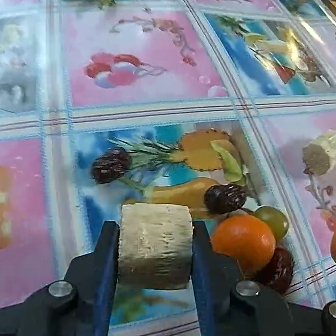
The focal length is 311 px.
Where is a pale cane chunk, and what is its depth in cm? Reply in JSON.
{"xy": [154, 245], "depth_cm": 10.2}
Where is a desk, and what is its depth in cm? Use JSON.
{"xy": [146, 71], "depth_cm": 24.8}
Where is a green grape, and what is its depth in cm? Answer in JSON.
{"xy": [272, 220], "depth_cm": 17.4}
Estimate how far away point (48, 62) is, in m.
0.23
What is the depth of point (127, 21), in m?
0.28
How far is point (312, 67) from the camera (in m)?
0.31
